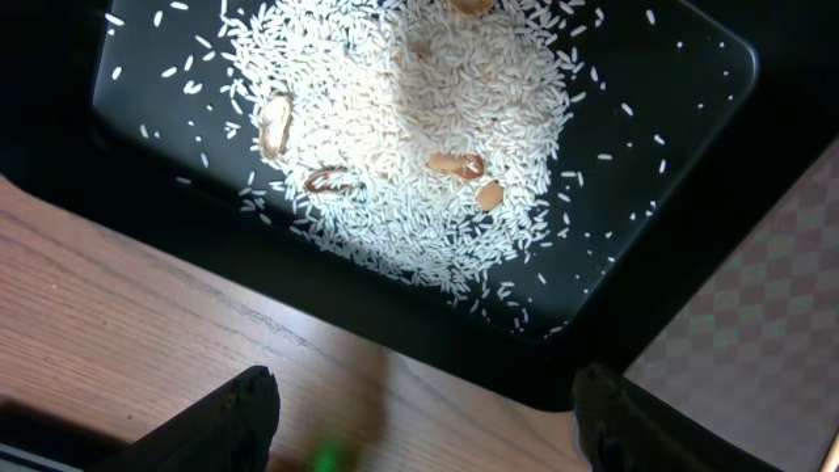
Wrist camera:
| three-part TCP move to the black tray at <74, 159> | Left 5.7 inches; up 0.9 inches; forward 4.0 inches |
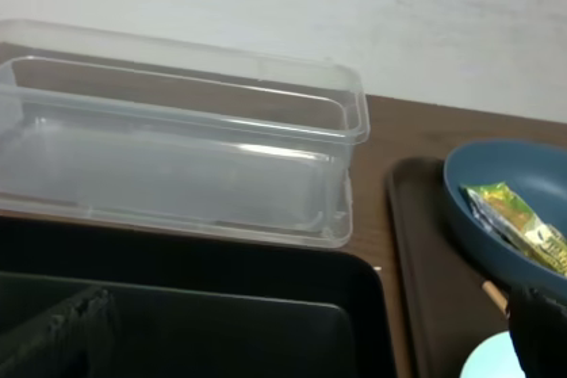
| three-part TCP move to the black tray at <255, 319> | Left 1.4 inches; down 5.9 inches; forward 5.4 inches |
